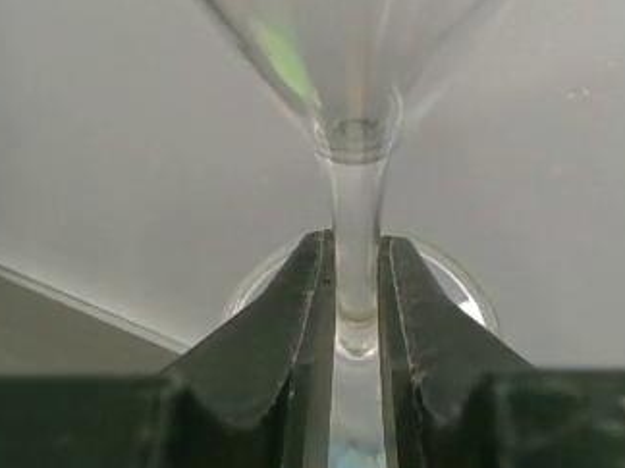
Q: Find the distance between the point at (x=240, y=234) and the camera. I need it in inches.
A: Looks like 34.5 inches.
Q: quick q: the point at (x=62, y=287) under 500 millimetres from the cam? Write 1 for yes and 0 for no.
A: 0
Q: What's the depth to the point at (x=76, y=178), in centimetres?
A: Looks like 88.9 centimetres.
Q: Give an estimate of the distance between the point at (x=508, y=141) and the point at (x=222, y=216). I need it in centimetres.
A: Close to 32.9 centimetres.
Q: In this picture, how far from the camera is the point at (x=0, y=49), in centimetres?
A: It's roughly 83.8 centimetres from the lens.
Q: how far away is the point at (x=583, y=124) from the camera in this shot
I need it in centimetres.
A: I'd estimate 74.6 centimetres.
